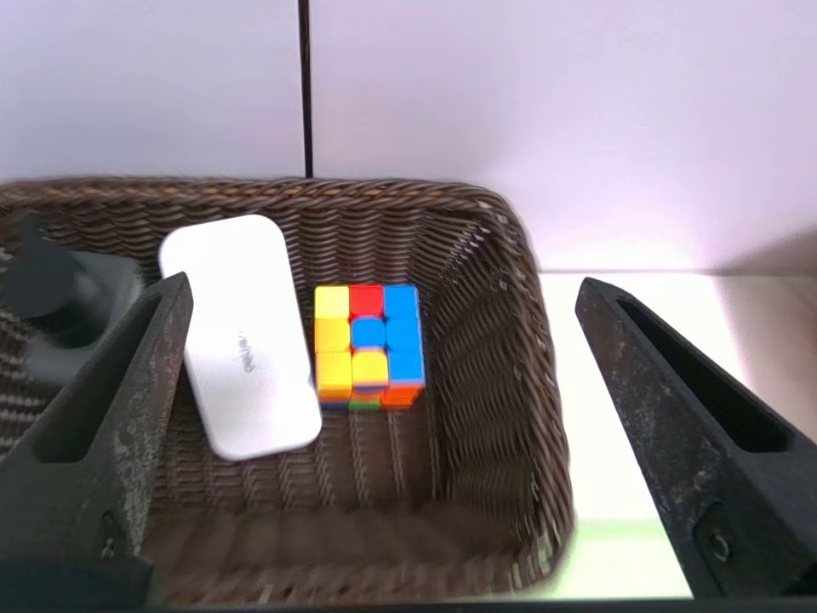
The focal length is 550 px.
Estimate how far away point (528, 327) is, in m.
0.260
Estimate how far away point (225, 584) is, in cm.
21.6
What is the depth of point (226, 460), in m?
0.322
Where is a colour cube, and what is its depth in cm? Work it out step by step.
Location: (370, 377)
Edge pixels: (315, 348), (421, 346)
Size in pixels = sqrt((421 - 315)^2 + (348 - 346)^2) = 106 px
Physical size: about 5.7 cm
Depth = focal length * physical size / size in pixels = 550 * 5.7 / 106 = 29.6 cm
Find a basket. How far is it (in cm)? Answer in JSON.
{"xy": [412, 512], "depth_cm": 30.8}
